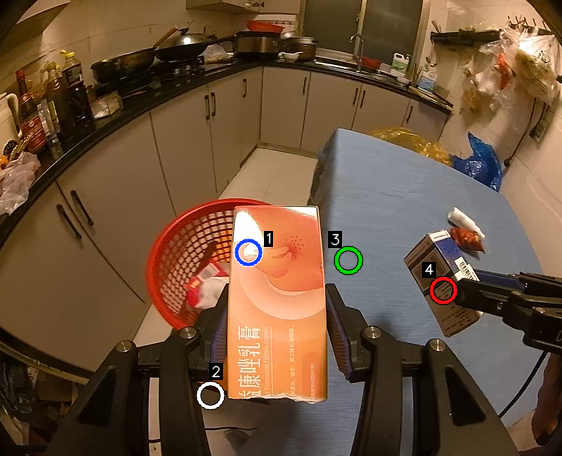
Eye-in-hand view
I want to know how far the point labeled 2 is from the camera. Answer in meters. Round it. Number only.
0.66
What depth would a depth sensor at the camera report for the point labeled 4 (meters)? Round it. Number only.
0.13
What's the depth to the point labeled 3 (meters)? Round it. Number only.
0.27
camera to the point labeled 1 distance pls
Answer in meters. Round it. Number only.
0.11
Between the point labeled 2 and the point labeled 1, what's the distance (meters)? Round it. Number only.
0.89
